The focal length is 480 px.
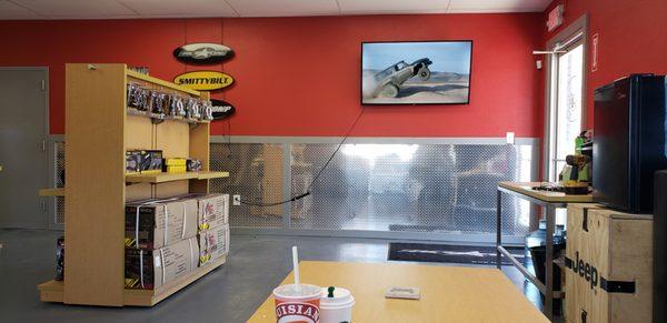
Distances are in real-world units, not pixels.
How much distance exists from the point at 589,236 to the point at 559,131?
11.3 ft

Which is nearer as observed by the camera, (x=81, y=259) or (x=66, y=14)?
(x=81, y=259)

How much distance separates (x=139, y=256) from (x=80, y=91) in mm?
1240

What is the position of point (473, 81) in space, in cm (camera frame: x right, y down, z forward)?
(170, -97, 579)

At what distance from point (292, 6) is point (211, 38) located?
4.08 feet

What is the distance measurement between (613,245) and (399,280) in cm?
108

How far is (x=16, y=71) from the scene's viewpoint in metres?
6.36

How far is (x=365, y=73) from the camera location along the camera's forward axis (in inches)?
231

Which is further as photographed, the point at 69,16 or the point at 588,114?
the point at 69,16

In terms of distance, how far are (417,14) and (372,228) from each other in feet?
8.82

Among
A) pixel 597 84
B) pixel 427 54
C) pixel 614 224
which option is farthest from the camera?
pixel 427 54

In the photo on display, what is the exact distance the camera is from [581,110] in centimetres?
426

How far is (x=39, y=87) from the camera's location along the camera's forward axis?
6.34m

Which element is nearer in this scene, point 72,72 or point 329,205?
point 72,72

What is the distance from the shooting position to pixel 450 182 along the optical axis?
5820mm

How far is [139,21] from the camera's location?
6.26 meters

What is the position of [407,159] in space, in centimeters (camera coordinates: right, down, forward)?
(92, -3, 589)

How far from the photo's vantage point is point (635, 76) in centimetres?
210

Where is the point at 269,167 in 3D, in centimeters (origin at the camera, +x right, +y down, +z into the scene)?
(-82, 7, 607)

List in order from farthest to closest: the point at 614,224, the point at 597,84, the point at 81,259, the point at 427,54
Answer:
1. the point at 427,54
2. the point at 597,84
3. the point at 81,259
4. the point at 614,224

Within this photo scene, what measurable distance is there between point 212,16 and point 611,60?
4.55m

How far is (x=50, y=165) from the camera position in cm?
632

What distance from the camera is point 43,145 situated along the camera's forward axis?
6.34 meters
